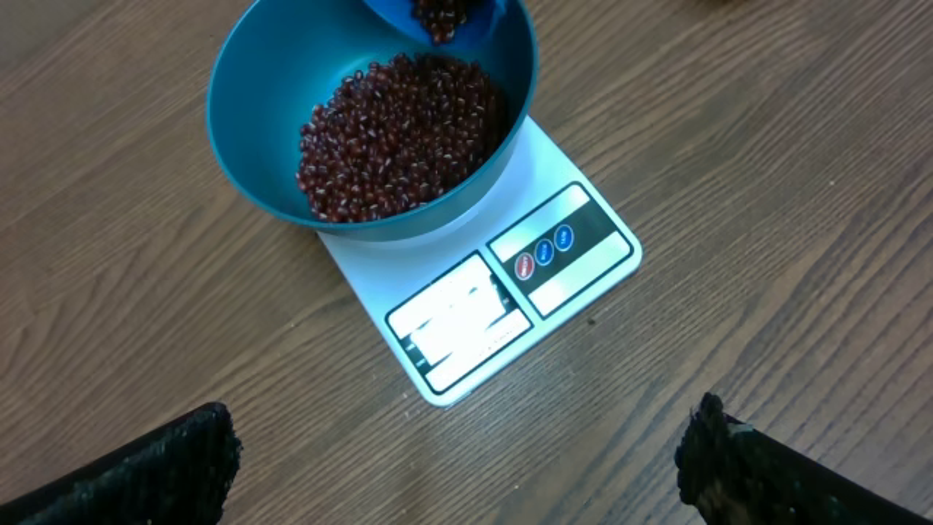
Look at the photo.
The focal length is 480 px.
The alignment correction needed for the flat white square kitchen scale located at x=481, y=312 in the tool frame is 0.8 centimetres right and 7.2 centimetres down.
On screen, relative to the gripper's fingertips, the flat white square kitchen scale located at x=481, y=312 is higher.
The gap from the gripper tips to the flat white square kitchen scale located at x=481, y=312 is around 17.5 centimetres.
